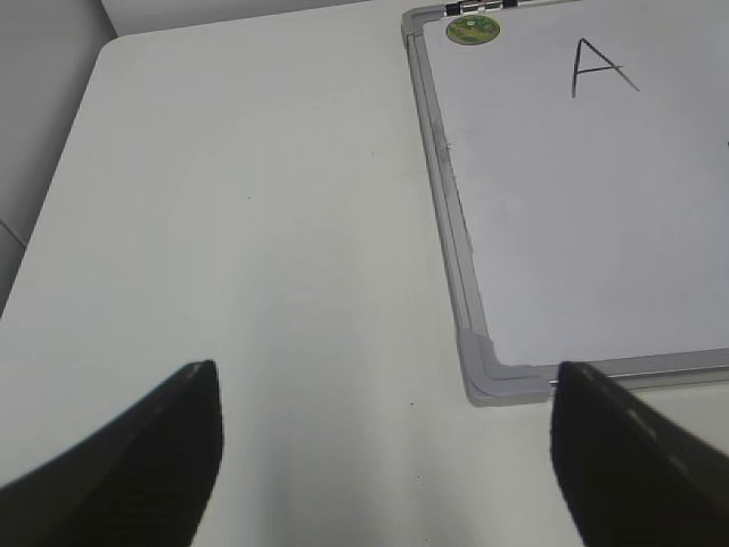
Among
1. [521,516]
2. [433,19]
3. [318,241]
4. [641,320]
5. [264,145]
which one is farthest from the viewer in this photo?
[433,19]

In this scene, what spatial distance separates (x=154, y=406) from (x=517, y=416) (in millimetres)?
293

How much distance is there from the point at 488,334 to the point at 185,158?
0.325 metres

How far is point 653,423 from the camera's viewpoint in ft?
0.296

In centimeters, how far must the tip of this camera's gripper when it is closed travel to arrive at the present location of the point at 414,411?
24.6

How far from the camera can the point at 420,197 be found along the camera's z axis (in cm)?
46.7

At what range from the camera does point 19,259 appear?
510 millimetres

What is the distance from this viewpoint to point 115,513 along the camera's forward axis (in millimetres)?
77

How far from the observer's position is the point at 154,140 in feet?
1.799

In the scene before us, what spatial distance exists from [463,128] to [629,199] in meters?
0.154

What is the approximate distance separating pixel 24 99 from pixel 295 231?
0.310 meters

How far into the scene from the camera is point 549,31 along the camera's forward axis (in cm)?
58.7

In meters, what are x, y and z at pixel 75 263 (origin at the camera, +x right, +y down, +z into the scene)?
(-0.235, 0.007, 0.460)

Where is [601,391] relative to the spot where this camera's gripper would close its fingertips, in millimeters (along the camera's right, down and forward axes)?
(39, -11, -20)

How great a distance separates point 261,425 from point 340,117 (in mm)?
305

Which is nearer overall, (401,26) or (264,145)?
(264,145)

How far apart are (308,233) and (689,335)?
281 millimetres

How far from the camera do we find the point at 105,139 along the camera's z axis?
0.556 metres

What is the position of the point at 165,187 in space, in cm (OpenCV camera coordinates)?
(-17.9, -6.1, 50.6)

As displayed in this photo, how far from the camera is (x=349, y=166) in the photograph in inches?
19.64

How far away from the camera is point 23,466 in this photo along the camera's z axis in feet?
1.176

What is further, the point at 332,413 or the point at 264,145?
the point at 264,145

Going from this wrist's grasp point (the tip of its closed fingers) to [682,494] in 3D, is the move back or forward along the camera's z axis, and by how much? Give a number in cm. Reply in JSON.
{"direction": "back", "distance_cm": 4.8}

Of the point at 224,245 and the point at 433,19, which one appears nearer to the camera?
the point at 224,245

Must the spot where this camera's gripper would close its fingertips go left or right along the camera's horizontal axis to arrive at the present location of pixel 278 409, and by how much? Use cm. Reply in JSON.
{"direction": "left", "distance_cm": 5.9}

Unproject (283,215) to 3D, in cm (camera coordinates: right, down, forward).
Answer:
(-6.9, -3.3, 47.0)

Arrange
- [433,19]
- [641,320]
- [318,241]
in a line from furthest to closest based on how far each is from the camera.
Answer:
[433,19] > [318,241] > [641,320]
